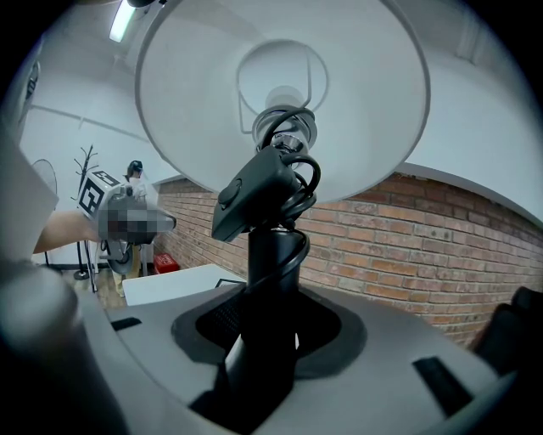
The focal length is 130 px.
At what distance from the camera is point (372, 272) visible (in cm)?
44.9

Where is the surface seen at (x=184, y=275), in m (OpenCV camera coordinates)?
(-0.497, 0.331, 0.612)

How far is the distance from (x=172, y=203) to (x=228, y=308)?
1.74m

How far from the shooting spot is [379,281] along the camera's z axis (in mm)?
426

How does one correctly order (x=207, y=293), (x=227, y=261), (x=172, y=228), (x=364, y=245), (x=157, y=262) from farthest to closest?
(x=157, y=262), (x=227, y=261), (x=364, y=245), (x=172, y=228), (x=207, y=293)

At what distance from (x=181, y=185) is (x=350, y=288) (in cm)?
172.0

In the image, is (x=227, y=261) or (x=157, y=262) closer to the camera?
(x=227, y=261)

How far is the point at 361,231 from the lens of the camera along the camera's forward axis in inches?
19.36

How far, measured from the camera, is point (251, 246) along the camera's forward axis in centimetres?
9.3

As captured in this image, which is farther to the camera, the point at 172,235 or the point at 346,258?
the point at 172,235

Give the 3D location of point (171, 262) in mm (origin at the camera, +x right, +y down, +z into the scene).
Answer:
(-1042, 473, 1097)

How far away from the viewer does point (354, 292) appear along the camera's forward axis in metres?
0.47

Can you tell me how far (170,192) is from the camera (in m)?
1.39

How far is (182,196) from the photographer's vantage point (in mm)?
1200

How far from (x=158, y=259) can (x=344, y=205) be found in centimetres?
172.4

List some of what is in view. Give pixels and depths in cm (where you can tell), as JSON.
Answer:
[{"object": "black wedge-shaped inline switch", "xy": [252, 194], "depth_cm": 7.6}, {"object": "black cord", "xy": [305, 246]}, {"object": "white conical lampshade", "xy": [373, 102]}, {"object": "black cylindrical lamp stem", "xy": [273, 259], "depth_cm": 8.4}, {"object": "bulb", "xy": [287, 100]}]

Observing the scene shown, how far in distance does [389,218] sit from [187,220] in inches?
57.95

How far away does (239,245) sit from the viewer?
0.78 m
